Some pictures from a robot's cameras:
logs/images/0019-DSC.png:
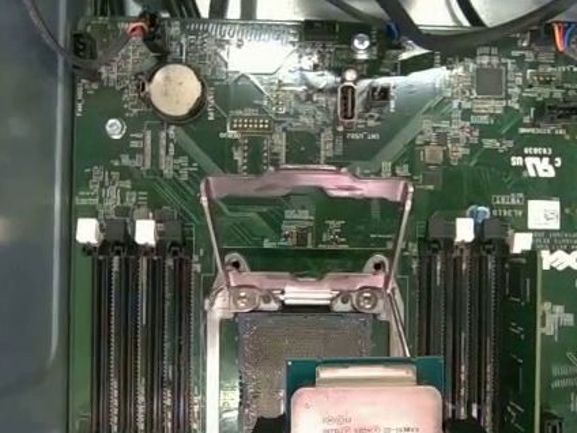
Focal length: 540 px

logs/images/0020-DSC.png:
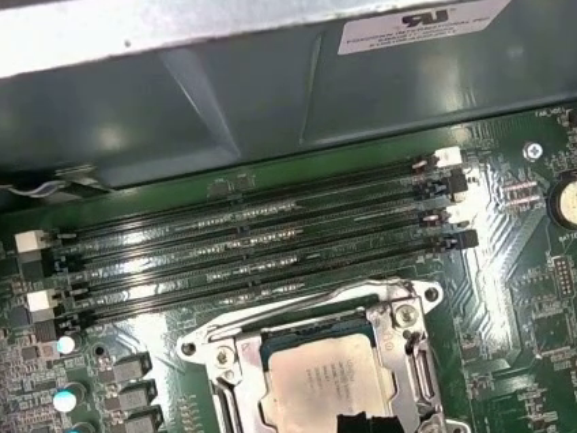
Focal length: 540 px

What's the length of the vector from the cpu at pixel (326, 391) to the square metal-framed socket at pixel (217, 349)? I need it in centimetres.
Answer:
Roughly 4.3 cm.
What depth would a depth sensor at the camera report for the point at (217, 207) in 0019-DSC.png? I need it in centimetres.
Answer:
It's 21.4 cm away.
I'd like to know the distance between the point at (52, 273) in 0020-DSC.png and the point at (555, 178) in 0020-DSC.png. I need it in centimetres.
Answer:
~19.4 cm
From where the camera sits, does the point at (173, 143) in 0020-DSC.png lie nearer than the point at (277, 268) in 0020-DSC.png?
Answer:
Yes.
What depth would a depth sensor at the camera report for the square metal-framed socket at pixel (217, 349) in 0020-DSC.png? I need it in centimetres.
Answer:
That's 20.0 cm.
